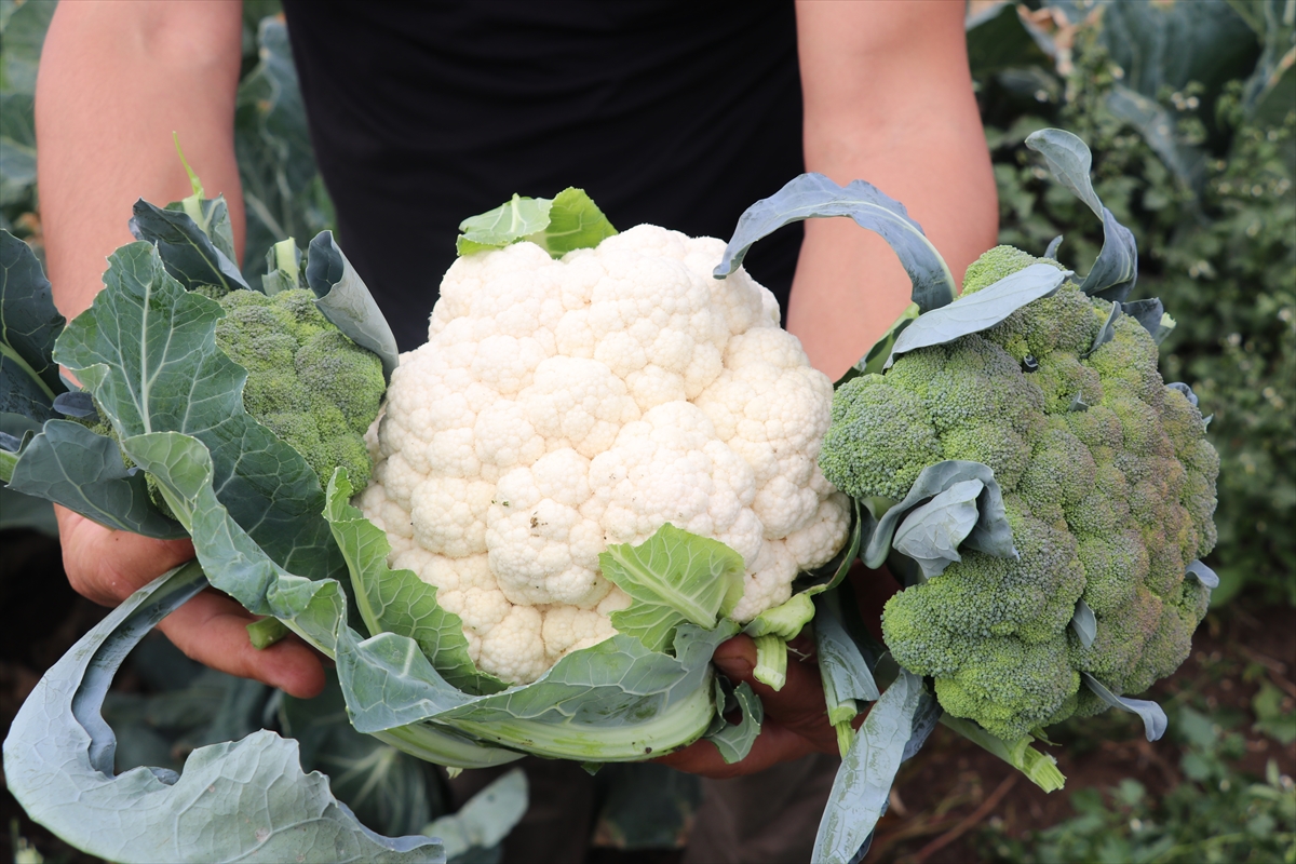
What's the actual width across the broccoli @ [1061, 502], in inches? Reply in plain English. Measured across, the broccoli @ [1061, 502] comes to 7.7 inches.
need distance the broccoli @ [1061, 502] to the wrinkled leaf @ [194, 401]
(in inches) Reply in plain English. The broccoli @ [1061, 502] and the wrinkled leaf @ [194, 401] sit about 14.0 inches from each other.
